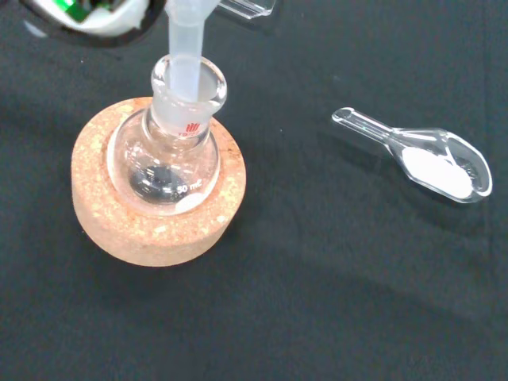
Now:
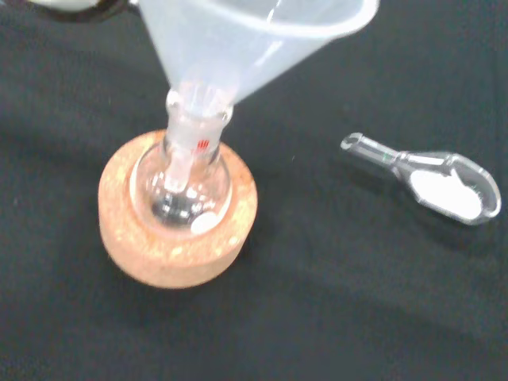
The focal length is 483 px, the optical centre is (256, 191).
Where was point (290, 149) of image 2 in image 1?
[278, 120]
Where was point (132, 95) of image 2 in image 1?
[108, 56]
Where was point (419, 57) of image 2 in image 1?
[411, 27]
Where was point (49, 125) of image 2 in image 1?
[15, 86]
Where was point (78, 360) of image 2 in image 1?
[50, 345]
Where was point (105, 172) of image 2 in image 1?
[79, 141]
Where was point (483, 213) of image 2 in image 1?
[475, 193]
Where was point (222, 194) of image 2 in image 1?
[209, 169]
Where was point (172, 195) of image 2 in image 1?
[154, 169]
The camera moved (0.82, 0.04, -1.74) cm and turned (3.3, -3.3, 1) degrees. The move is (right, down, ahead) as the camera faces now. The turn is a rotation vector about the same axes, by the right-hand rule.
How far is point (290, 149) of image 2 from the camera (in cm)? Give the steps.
In image 1: (278, 120)
Lens distortion: small
Corrected for the turn = (278, 120) rotated by (-3.3, 3.3, -1) degrees = (305, 147)
Shift in x = 305 − 290 = 15 px
Pixels from centre = 305 − 256 = 49 px
Depth = (focal length × move right − pixels from centre × move ahead) ÷ shift = (483 × 0.82 − 49 × (-1.74)) ÷ 15 = (396.06 − (-85.26)) ÷ 15 = 481.32 ÷ 15 = 32.1 cm
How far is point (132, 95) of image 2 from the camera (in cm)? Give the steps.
In image 1: (108, 56)
Lens distortion: small
Corrected for the turn = (108, 56) rotated by (-3.3, 3.3, -1) degrees = (138, 90)
Shift in x = 138 − 132 = 6 px, too small to triangulate
Depth ≈ 30.5 cm
